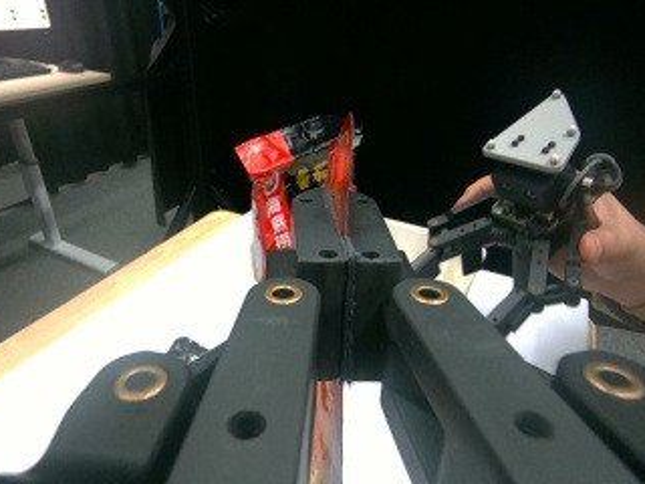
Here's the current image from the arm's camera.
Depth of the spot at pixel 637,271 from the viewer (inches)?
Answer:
I'd say 13.5 inches.
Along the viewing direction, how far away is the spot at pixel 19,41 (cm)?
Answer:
Estimated at 168.8 centimeters.
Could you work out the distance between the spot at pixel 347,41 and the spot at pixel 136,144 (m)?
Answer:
Around 1.975 meters, point to point.
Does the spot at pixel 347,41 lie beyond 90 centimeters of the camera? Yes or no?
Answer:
yes
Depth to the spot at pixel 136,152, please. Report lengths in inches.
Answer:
Maybe 104.8 inches.
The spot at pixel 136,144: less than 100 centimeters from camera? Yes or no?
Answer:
no
